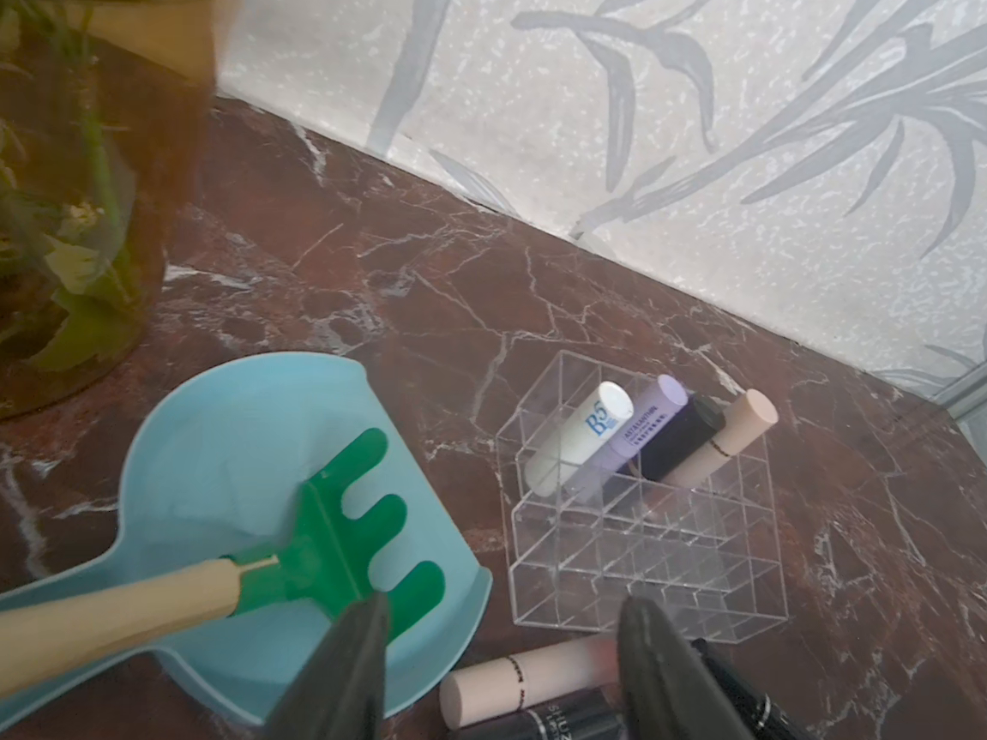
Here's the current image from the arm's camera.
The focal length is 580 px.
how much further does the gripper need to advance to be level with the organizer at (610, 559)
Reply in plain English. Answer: Approximately 5.9 in.
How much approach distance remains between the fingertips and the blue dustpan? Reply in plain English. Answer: 5.7 in ahead.
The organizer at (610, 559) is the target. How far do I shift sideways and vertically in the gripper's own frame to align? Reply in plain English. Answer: Go 2.3 in to the right and 6.3 in down.
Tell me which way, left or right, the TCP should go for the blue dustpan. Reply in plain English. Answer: Hmm, left.
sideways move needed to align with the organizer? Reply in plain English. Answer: 2.3 in to the right, more or less.
